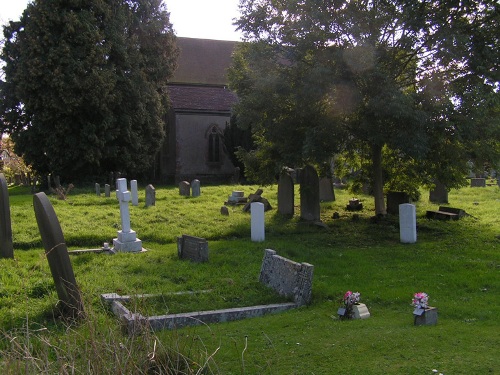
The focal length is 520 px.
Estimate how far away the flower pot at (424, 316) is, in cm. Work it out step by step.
Edges: (413, 316), (438, 316)
Physical size ≈ 28.1 cm
Size in pixels = 438 - 413 = 25 px
Depth = focal length * physical size / size in pixels = 520 * 28.1 / 25 = 584.5 cm
